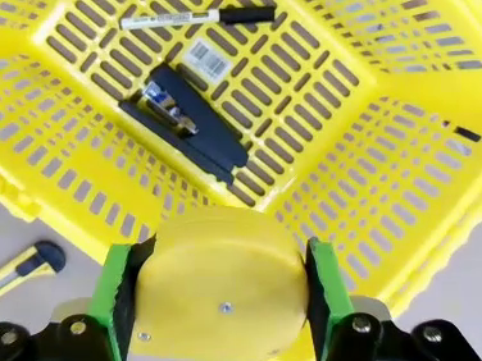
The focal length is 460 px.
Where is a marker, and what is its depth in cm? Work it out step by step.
Pixel: (250, 13)
Endpoints: (120, 22), (274, 13)
Size in pixels = sqrt((274 - 120)^2 + (22 - 13)^2) = 154 px
Actual size: about 13.4 cm
Depth = focal length * actual size / size in pixels = 460 * 13.4 / 154 = 40.0 cm
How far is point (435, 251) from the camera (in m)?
0.262
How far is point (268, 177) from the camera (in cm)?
43.6
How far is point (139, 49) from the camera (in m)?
0.410
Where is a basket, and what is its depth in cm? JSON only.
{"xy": [382, 105], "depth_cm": 39.7}
